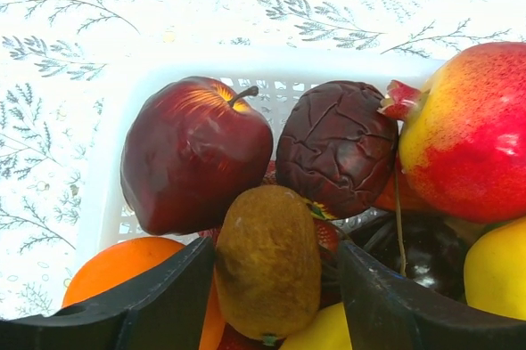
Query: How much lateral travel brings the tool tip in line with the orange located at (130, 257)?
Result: Left by 64 mm.
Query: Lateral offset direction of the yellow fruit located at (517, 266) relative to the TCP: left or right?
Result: Right.
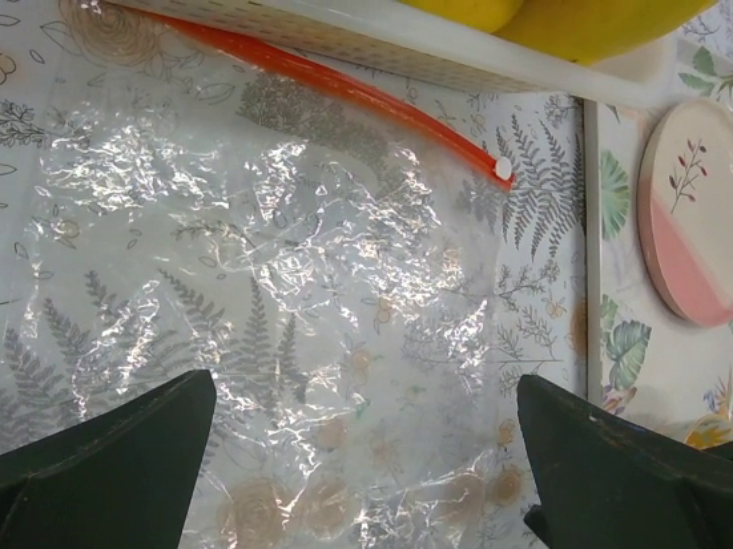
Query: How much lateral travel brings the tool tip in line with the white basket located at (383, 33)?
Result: Right by 6 mm.
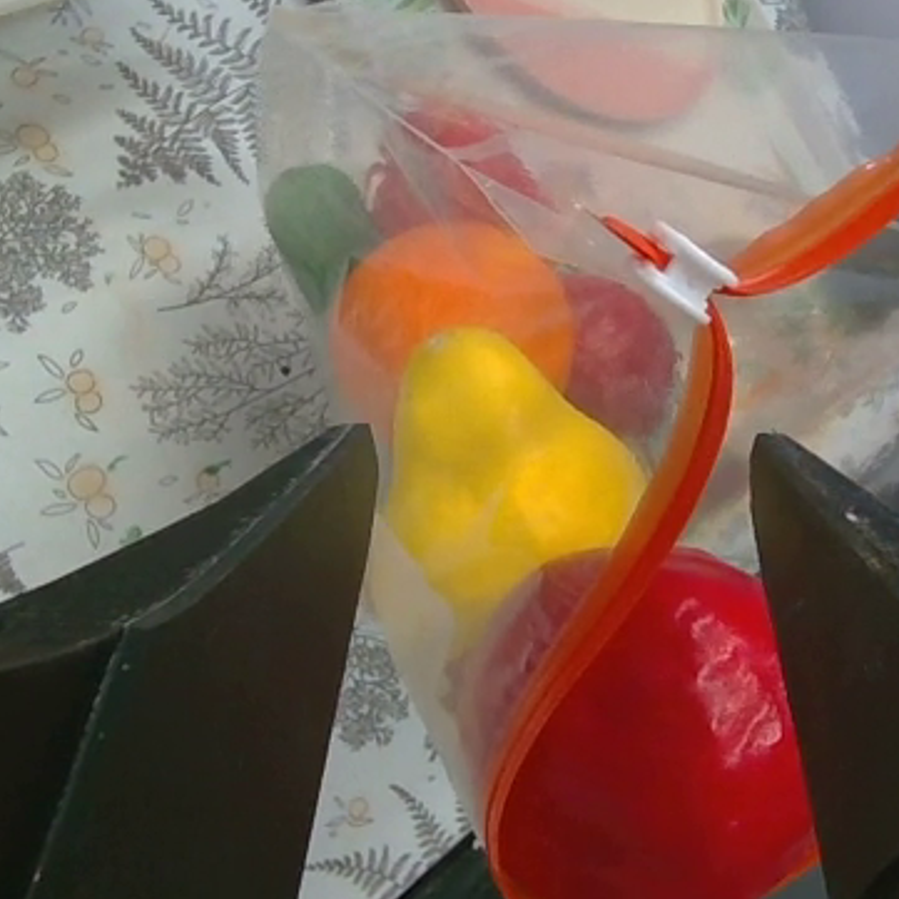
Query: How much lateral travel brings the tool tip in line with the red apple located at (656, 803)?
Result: Right by 17 mm.
